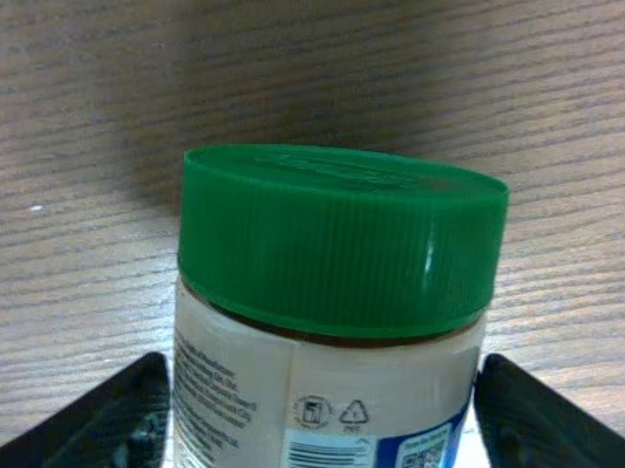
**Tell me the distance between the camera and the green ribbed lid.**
6.7 cm.

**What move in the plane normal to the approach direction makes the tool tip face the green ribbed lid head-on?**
0.4 cm to the right, 4.0 cm up.

